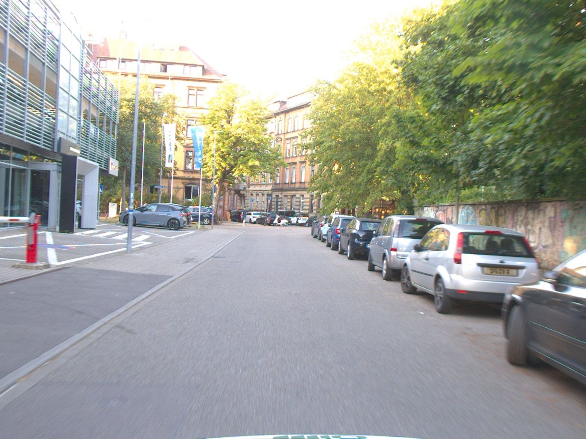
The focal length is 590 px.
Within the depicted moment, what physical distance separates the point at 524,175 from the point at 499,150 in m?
1.25

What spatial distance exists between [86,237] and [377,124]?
52.1ft

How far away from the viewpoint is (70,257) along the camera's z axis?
51.7ft

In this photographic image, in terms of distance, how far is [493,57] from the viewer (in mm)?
8377

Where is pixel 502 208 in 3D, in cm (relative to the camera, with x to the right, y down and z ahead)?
(710, -37, 2005)

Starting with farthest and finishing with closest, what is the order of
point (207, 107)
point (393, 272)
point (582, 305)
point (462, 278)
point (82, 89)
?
point (207, 107) → point (82, 89) → point (393, 272) → point (462, 278) → point (582, 305)

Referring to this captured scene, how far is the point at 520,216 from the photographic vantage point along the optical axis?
18.6 m

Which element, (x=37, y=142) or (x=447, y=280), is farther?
(x=37, y=142)

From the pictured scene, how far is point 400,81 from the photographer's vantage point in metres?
17.7

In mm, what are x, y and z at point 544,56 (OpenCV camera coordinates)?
(3498, -2162, 8245)

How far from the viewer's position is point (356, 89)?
31.6 metres

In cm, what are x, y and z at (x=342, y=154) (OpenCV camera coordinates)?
(266, -336, 3205)

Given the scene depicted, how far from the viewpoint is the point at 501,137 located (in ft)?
32.9

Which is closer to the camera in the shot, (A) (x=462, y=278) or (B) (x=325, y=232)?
(A) (x=462, y=278)

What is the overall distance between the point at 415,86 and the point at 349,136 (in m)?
13.6

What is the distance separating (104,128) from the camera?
1628 inches

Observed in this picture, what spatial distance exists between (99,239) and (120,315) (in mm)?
15427

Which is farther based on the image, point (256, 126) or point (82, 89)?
point (256, 126)

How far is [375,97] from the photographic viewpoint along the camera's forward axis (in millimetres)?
31613

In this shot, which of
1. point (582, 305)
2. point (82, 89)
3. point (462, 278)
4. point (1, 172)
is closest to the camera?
point (582, 305)

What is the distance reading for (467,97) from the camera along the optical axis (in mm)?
14941

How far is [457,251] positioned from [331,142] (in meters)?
22.4

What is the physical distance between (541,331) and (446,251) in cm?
404
